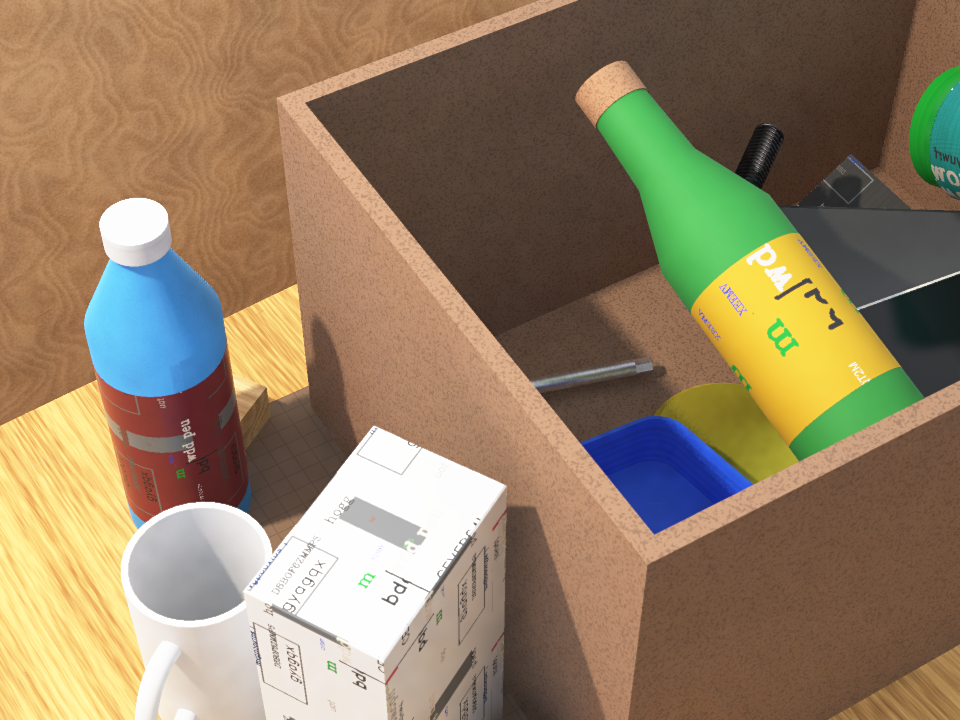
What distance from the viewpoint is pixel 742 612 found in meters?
0.709

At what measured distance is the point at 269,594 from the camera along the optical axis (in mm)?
670

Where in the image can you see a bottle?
[749, 278]

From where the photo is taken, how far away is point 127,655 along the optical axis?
86.8 cm

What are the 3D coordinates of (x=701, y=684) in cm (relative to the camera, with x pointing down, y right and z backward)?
(13.5, 9.2, -73.6)

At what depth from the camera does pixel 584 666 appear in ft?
2.434

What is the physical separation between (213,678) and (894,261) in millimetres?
395

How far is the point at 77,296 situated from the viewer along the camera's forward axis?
4.686 feet

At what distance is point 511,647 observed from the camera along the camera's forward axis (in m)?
0.822

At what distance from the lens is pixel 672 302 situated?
1.021 m

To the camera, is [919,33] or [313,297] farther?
[919,33]

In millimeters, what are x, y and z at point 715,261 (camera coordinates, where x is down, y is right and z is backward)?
(-43, 103, -772)

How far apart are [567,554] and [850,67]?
1.409ft

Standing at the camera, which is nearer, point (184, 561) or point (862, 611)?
point (862, 611)

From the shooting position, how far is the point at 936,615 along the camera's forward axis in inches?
32.59

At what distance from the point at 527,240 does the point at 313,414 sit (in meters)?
0.151

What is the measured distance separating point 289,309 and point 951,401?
447mm

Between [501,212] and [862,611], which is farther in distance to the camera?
[501,212]
